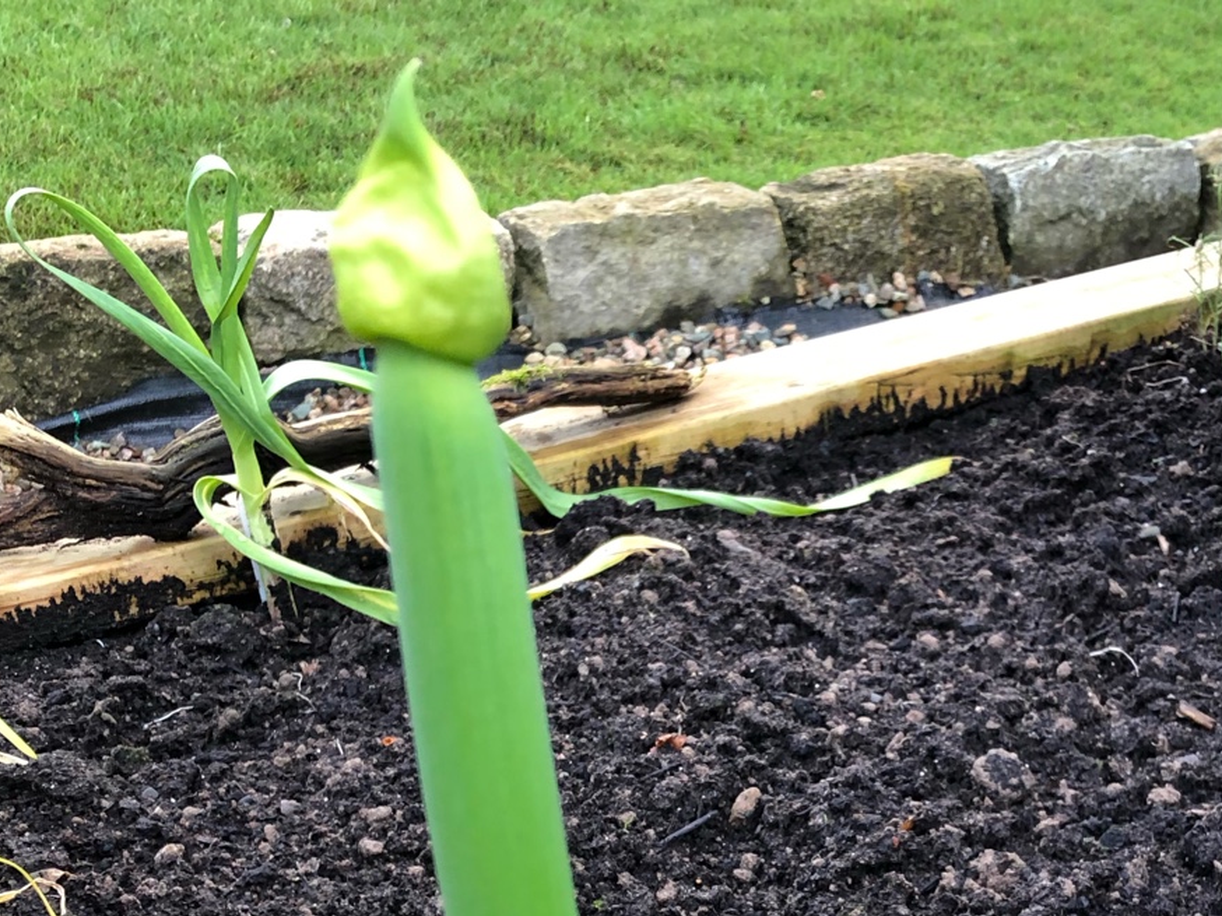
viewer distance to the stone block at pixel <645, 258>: 2.24 meters
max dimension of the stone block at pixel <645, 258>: 0.29 meters
